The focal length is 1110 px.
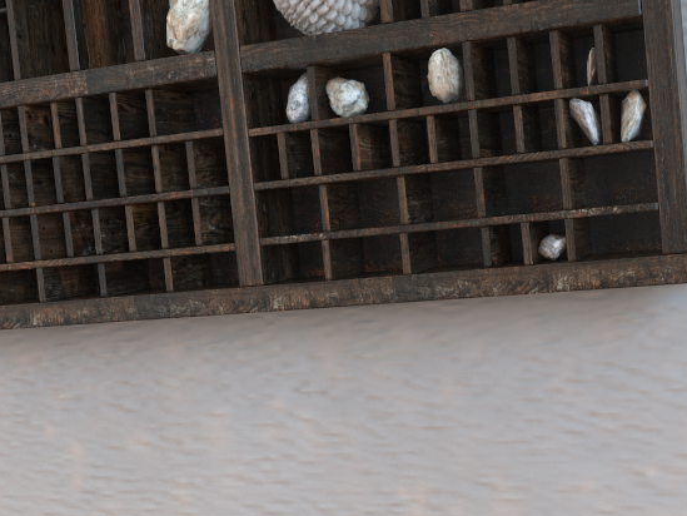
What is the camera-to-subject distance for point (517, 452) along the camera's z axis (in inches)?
24.1

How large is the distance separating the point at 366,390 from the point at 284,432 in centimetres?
6

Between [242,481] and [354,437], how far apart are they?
79 millimetres

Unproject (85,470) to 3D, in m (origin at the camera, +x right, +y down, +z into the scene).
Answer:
(-0.16, 0.14, 0.72)

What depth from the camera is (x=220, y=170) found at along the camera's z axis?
2.12 ft

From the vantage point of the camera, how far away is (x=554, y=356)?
60 cm

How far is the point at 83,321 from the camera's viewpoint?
0.65 meters

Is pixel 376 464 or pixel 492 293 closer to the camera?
pixel 492 293

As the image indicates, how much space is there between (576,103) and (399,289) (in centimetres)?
13

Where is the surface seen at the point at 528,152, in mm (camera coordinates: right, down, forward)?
(94, -53, 558)

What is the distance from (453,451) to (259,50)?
0.25 metres

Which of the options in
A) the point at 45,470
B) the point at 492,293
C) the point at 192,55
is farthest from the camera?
the point at 45,470

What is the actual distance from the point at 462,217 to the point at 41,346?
29cm

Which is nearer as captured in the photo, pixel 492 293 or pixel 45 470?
pixel 492 293

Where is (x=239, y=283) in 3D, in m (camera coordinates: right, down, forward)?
(-0.06, 0.01, 0.61)

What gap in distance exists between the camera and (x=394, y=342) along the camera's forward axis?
2.09 feet

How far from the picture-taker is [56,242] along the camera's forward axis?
67 cm

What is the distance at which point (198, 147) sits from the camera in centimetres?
62

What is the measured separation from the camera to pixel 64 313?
0.65 m

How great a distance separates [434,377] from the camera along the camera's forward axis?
630 millimetres

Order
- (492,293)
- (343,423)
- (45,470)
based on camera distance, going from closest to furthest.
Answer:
1. (492,293)
2. (343,423)
3. (45,470)

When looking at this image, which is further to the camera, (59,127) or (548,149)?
(59,127)

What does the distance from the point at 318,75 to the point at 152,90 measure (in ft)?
0.32
